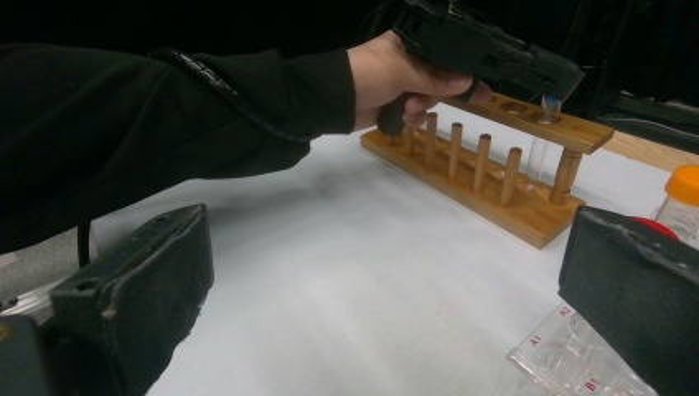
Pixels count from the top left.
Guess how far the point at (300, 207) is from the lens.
The depth is 363 millimetres.

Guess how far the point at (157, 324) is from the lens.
The depth is 67 millimetres.

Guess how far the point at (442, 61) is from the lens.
The depth is 248 millimetres.

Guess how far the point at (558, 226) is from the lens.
The depth is 291 millimetres.

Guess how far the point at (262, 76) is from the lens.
The depth is 265 millimetres.

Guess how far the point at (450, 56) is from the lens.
The depth is 244 millimetres.

